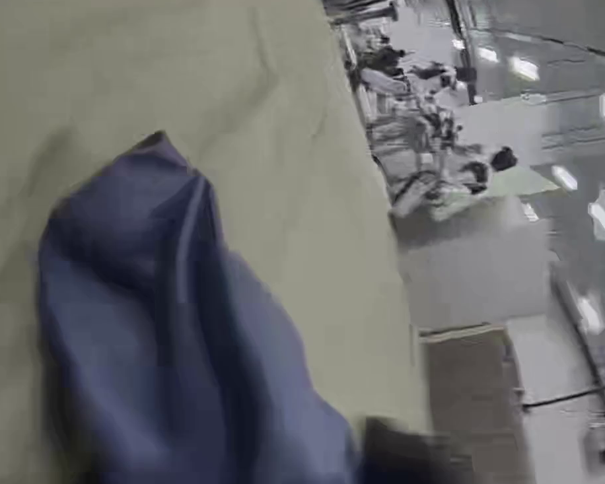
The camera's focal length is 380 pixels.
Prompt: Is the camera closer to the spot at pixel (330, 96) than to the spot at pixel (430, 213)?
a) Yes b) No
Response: a) Yes

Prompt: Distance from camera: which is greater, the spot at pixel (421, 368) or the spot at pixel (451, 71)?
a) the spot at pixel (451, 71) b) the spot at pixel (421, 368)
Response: a) the spot at pixel (451, 71)

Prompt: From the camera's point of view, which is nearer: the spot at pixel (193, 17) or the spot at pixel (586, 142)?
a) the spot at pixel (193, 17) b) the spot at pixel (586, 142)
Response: a) the spot at pixel (193, 17)

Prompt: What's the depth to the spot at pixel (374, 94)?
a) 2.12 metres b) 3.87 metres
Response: b) 3.87 metres

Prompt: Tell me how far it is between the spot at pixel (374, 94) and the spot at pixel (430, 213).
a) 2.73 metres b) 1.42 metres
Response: b) 1.42 metres

